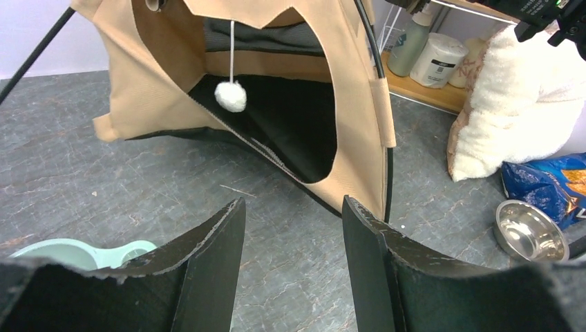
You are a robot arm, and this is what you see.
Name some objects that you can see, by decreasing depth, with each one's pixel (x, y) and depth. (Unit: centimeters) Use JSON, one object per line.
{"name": "wooden shelf", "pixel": [450, 99], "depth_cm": 80.9}
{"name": "clear pump bottle", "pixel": [409, 45], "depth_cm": 76.7}
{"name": "blue plastic bag", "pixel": [557, 187], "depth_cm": 59.1}
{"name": "metal bowl", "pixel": [523, 230], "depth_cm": 58.0}
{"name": "white fluffy cushion", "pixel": [526, 100], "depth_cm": 54.4}
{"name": "light green plastic bowl", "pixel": [78, 254], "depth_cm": 38.8}
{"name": "white pom-pom ball", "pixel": [232, 97], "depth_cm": 38.1}

